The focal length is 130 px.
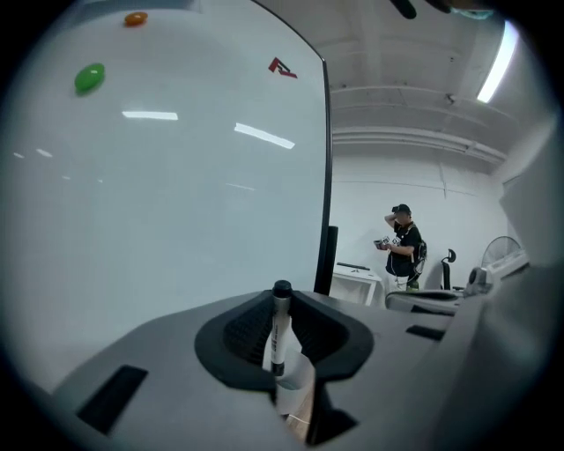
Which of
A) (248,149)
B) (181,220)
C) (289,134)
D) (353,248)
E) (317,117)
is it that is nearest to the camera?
(181,220)

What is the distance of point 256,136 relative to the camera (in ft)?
0.431

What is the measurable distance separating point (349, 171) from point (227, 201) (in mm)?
2670

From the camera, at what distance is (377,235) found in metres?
1.868

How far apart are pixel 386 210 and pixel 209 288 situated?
250.6cm

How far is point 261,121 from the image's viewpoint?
13.4 centimetres

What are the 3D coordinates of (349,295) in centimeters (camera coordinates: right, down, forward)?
(113.9, 118.0, 193.7)

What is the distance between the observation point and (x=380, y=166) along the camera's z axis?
6.387 feet

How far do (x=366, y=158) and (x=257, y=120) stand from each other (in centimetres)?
276.1

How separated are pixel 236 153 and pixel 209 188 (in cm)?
4.5

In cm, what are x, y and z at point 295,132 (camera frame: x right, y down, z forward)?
(2.1, -13.9, 17.5)

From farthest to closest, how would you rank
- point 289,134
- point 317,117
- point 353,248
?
point 353,248 > point 317,117 > point 289,134

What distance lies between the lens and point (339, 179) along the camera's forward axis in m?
2.295

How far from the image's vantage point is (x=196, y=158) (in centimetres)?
9.4

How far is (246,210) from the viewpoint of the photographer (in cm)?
13.0

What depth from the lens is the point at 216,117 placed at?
9.9cm

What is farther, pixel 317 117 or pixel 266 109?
pixel 317 117

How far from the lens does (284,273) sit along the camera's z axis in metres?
0.170

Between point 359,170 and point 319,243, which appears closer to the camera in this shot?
point 319,243

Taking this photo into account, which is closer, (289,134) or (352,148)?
(289,134)

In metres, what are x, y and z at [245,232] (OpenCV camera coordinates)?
(-0.036, 0.007, 0.130)

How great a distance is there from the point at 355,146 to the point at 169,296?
307.4cm

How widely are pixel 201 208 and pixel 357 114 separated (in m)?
3.201
